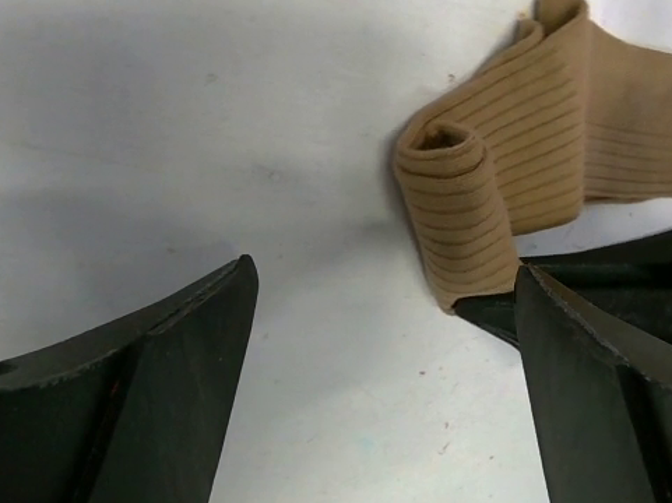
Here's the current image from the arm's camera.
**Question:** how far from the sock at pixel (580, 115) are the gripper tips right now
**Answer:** Approx. 11.3 centimetres.

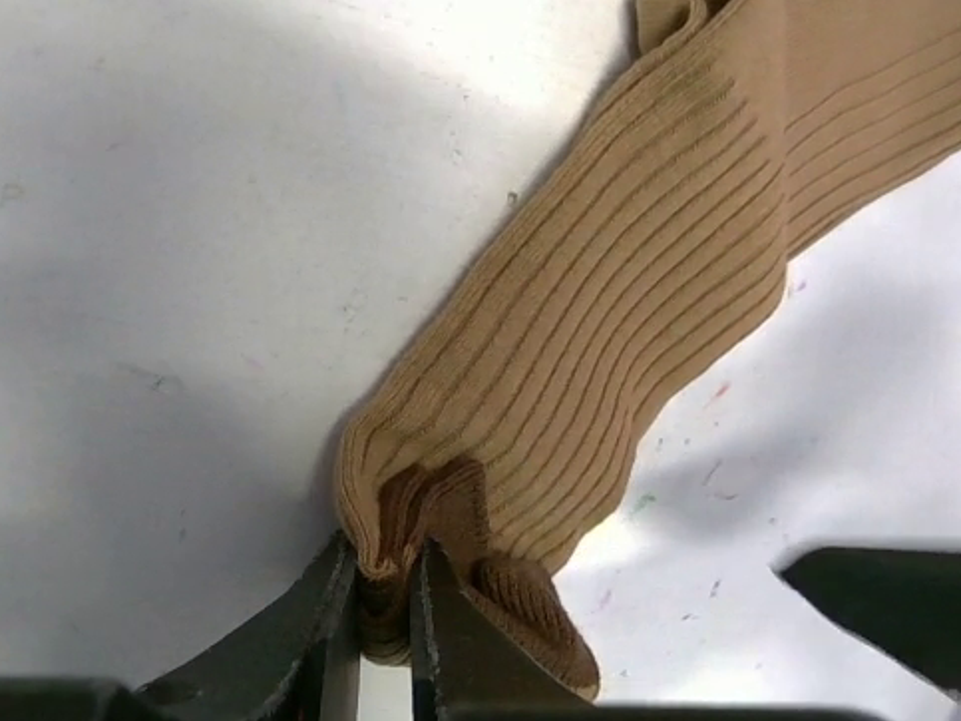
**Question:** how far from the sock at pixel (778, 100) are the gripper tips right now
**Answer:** Approx. 12.9 centimetres.

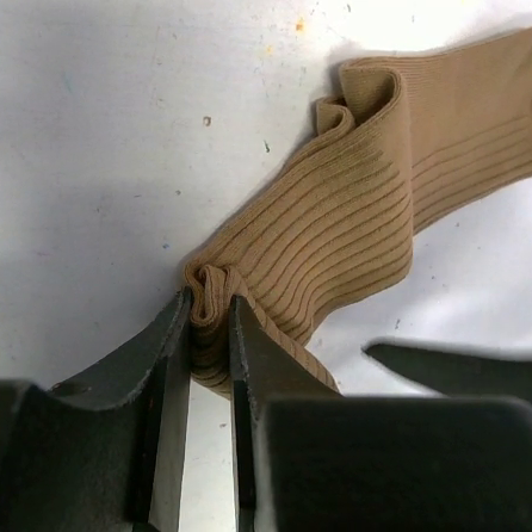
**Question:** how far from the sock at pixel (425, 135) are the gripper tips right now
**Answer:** Approx. 12.1 centimetres.

